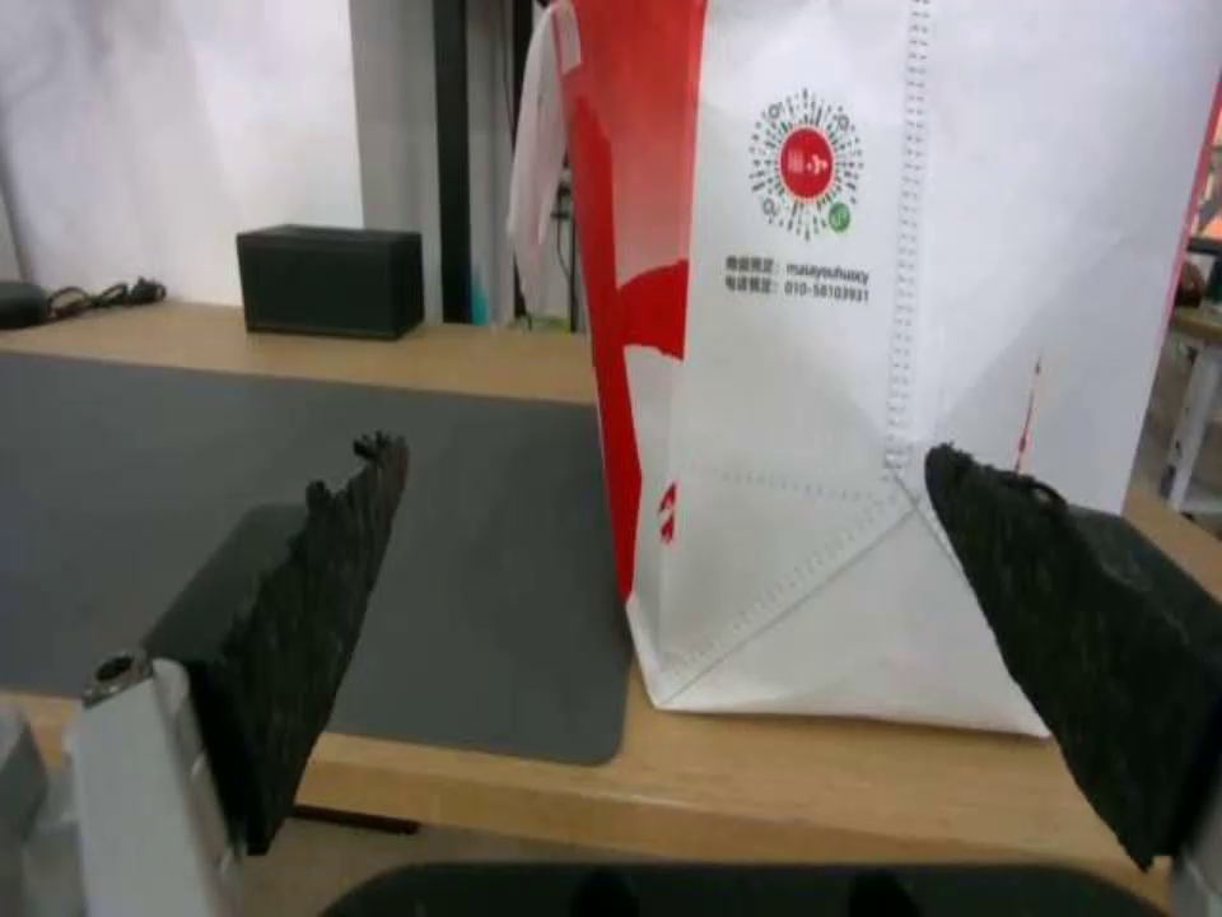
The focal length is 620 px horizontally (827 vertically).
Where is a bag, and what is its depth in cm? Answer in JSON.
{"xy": [815, 381], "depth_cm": 25.8}
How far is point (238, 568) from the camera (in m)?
0.082
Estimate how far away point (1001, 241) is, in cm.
24.2
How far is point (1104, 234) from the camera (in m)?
0.239
